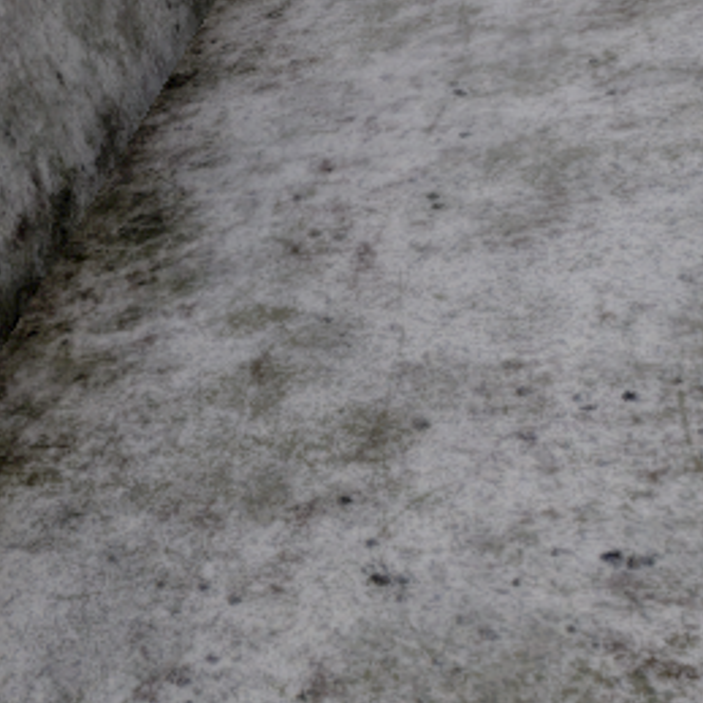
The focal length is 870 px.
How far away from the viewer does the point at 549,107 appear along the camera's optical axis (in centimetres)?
200

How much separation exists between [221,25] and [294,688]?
231 centimetres

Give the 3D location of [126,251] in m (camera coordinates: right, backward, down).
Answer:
(-0.53, -1.94, -0.23)

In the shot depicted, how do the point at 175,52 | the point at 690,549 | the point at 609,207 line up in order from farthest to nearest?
the point at 175,52
the point at 609,207
the point at 690,549

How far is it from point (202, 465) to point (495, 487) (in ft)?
1.49

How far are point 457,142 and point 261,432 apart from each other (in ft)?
2.87

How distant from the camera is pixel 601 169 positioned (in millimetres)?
1797

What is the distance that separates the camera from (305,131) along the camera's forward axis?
2.17m

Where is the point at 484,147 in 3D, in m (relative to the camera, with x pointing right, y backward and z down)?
(0.25, -1.94, -0.42)

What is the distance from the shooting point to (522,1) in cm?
242

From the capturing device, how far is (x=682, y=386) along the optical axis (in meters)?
1.36

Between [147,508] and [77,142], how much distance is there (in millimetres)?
1131

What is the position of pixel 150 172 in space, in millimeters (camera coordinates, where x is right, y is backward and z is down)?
(-528, -2198, -461)

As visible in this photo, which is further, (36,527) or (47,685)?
(36,527)

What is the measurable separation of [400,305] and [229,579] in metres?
0.61

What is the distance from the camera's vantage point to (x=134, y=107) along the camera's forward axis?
2.40 m

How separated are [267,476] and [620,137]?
3.32ft

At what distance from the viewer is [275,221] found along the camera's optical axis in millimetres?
1903

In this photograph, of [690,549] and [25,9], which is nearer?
[690,549]

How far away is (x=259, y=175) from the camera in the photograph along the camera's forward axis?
2.07 m

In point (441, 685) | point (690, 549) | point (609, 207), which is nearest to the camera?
point (441, 685)

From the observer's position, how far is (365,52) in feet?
7.94

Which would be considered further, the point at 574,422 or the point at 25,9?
the point at 25,9
